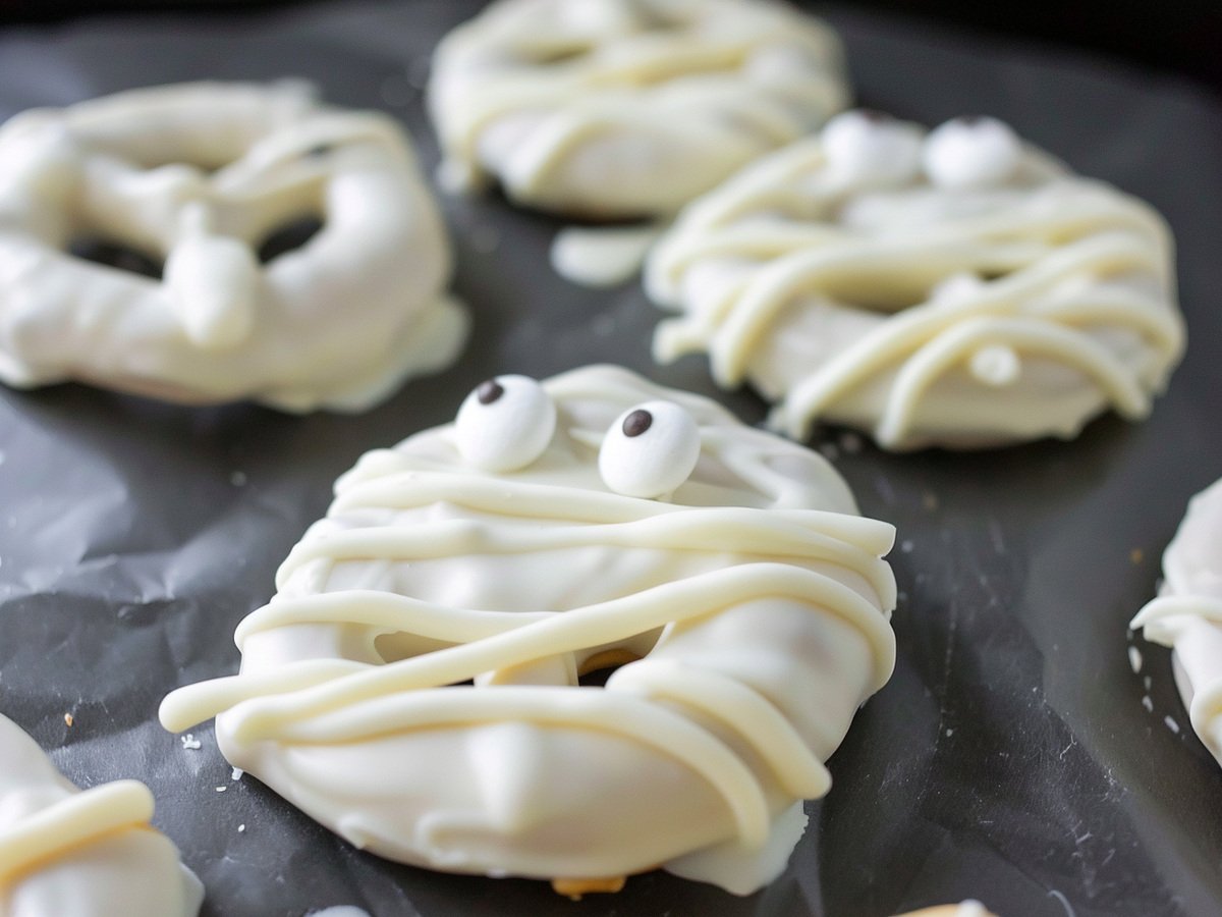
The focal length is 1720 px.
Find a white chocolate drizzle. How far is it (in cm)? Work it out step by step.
Pixel: (570, 631)
Edge pixels: (167, 698), (894, 594)
Size in the image = sqrt((894 - 167)^2 + (698 - 594)^2) = 734 px
True size ≈ 7.1 cm
Depth = focal length * true size / size in the image = 1720 * 7.1 / 734 = 16.6 cm
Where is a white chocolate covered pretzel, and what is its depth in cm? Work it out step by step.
Pixel: (552, 599)
Edge pixels: (161, 709), (894, 587)
Size in the image = sqrt((894 - 161)^2 + (709 - 587)^2) = 743 px
True size ≈ 7.2 cm
Depth = focal length * true size / size in the image = 1720 * 7.2 / 743 = 16.7 cm
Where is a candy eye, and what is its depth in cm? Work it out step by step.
Pixel: (649, 450)
Edge pixels: (605, 483), (691, 418)
Size in the image = sqrt((691 - 605)^2 + (483 - 418)^2) = 108 px
True size ≈ 1.1 cm
Depth = focal length * true size / size in the image = 1720 * 1.1 / 108 = 17.5 cm
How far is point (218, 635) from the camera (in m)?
0.190
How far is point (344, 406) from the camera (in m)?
0.216
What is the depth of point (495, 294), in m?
0.236
